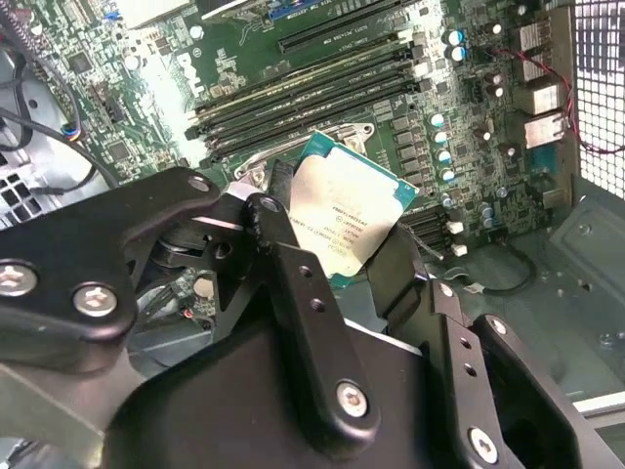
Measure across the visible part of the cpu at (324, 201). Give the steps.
Physical size: about 4.2 cm
Edges: (292, 179), (382, 241)
Apparent size = sqrt((382 - 292)^2 + (241 - 179)^2) = 109 px
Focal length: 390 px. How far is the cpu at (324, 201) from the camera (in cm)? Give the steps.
Depth = focal length * physical size / apparent size = 390 * 4.2 / 109 = 15.0 cm
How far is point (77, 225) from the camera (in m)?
0.072
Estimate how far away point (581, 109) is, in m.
0.222
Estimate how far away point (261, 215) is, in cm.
10.5
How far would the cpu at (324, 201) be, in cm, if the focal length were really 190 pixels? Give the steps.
Depth = focal length * physical size / apparent size = 190 * 4.2 / 109 = 7.3 cm
